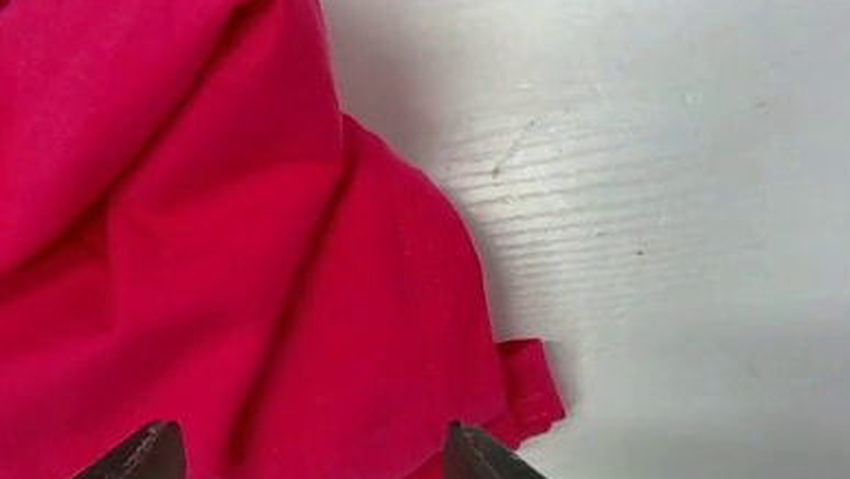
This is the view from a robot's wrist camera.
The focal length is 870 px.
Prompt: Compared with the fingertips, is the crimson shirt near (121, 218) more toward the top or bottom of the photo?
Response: Top

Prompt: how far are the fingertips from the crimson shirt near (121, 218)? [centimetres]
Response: Approximately 9.7 cm

